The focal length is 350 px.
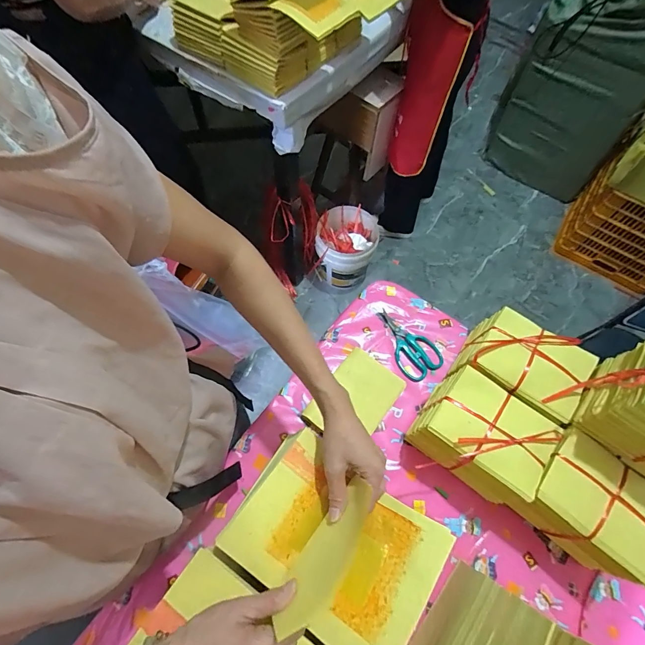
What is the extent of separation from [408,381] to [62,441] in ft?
1.75

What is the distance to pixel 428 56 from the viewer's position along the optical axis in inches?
48.15

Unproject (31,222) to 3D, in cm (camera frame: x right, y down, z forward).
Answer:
(-15.5, -5.3, 19.7)

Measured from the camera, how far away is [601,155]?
1.47 metres

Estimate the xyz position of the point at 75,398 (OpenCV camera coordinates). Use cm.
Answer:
(-14.6, 4.5, 21.4)

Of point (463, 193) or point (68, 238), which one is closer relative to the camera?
point (68, 238)

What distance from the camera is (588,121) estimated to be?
1424 mm

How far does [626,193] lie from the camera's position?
49.43 inches

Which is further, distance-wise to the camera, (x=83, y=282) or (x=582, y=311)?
(x=582, y=311)

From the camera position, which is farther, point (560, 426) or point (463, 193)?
point (463, 193)

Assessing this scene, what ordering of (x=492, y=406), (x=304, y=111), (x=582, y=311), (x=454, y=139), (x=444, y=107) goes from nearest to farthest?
(x=492, y=406), (x=304, y=111), (x=444, y=107), (x=582, y=311), (x=454, y=139)

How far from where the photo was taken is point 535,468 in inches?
18.23

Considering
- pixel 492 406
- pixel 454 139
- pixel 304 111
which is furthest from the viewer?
pixel 454 139

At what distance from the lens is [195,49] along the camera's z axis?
2.966ft

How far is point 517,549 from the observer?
528 millimetres

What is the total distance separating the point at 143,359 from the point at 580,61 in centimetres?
180.0

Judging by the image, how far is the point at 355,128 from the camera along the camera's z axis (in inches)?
48.49

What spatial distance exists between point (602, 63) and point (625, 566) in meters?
1.61

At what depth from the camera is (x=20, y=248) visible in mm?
194

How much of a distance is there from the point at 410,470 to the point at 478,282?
1212mm

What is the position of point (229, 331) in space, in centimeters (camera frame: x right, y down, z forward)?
(-27.0, 2.8, 105.7)

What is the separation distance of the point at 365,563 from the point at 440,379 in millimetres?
346

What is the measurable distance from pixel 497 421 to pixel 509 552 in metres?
0.22
